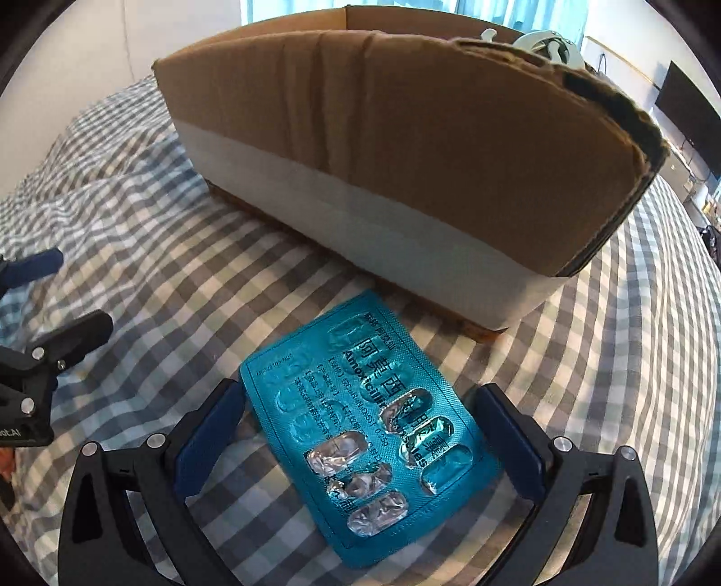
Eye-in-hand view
Depth reading at the checked bedspread at pixel <189, 280>? (Unit: mm) Number only.
123
Which is nearer to us in this shot, the spot at <276, 282> or the cardboard box at pixel <405, 149>?
cardboard box at pixel <405, 149>
what is distance of the spot at <469, 323> to the camera
(Unit: mm) Number only.
107
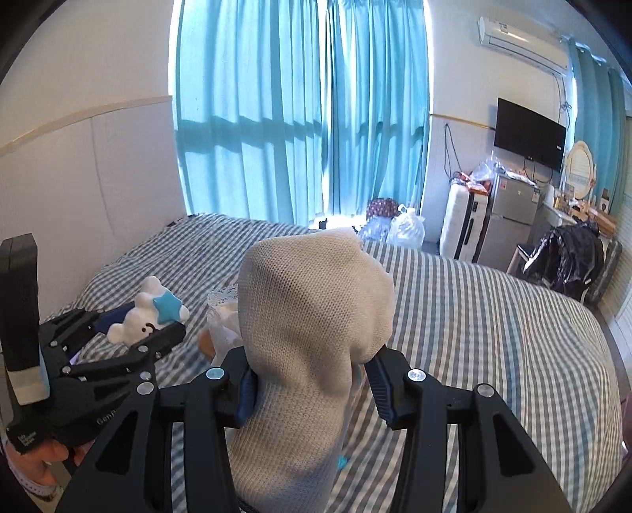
Depth reading at the sock at pixel <312, 324>? (Unit: mm) Number only.
79
Which is nearer to us in this shot, the spot at <165, 384> or the spot at <346, 240>?
spot at <346, 240>
what is distance of the spot at <313, 176> to the camera
(Unit: mm) Number only.
2019
